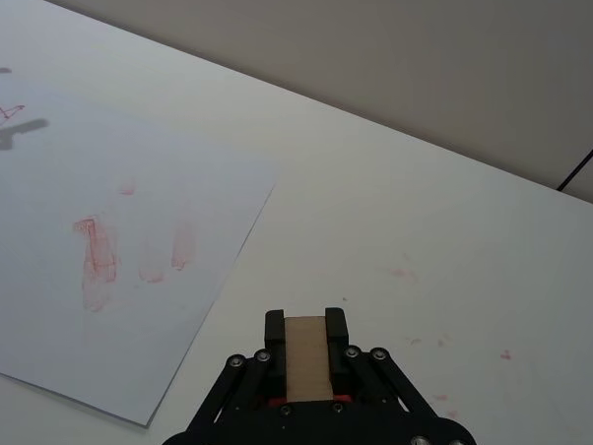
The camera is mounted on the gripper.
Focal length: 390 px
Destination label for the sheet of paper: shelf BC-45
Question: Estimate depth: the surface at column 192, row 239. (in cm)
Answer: 25.6cm, roughly.

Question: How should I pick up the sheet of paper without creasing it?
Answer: Lift it gently by its edges and keep it flat.

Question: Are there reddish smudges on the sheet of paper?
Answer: Yes, there are.

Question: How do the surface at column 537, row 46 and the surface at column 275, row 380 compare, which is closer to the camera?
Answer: The surface at column 275, row 380 is closer to the camera.

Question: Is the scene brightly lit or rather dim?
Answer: Rather dim.

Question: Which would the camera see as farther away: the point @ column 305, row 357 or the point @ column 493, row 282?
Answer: It would be the point @ column 493, row 282.

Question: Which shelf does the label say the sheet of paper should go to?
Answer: The label says it should go to shelf BC-45.

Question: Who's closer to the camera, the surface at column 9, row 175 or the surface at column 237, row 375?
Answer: That would be the surface at column 237, row 375.

